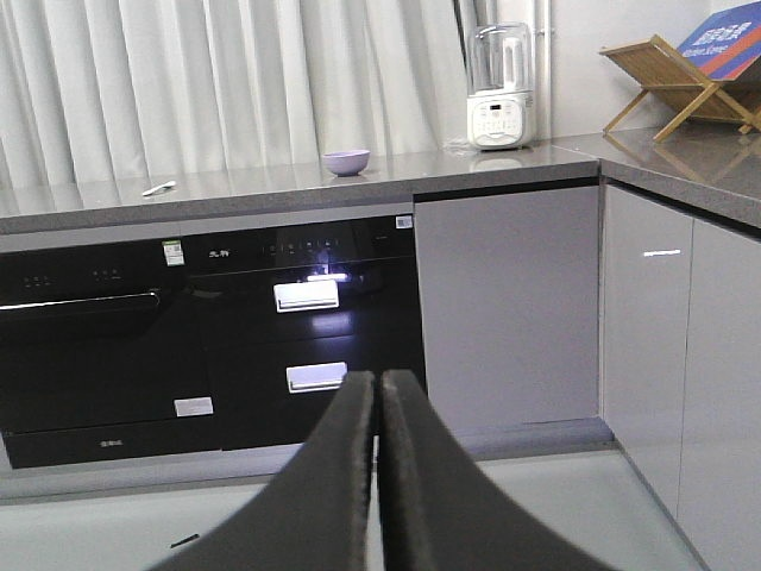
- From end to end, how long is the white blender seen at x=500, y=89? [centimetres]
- It comes to about 35 centimetres.
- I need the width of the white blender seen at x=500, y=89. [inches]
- It's about 7 inches across.
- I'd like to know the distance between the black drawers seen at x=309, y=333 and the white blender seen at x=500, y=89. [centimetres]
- Around 89 centimetres, point to point.
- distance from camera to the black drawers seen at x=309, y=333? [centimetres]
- I'd estimate 151 centimetres.
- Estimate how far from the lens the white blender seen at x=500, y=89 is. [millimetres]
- 1715 millimetres or so.
